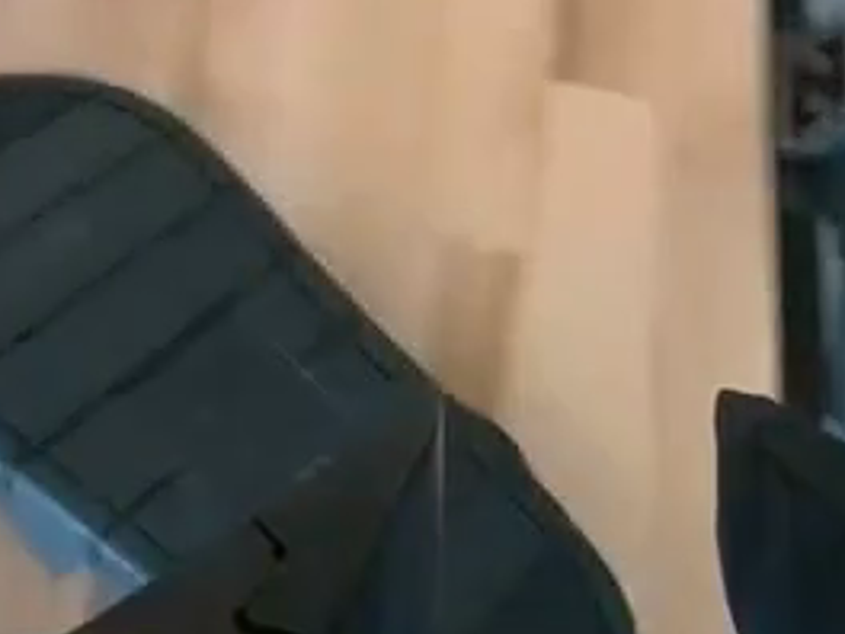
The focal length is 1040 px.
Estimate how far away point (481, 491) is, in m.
0.258
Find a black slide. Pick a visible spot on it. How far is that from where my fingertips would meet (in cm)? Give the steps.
Where the fingertips would meet: pixel (596, 443), depth ≈ 11.0 cm
Black slide: pixel (219, 449), depth ≈ 25.4 cm
Ahead = object depth - fingertip depth = 25.4 - 11.0 = 14.4 cm
Right of the fingertips ≈ -7.9 cm
Down from the fingertips ≈ 2.7 cm
Total distance = √(ahead² + right² + down²) = √(14.4² + (-7.9)² + 2.7²) = 16.6 cm
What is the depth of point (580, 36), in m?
0.399
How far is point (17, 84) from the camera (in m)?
0.290
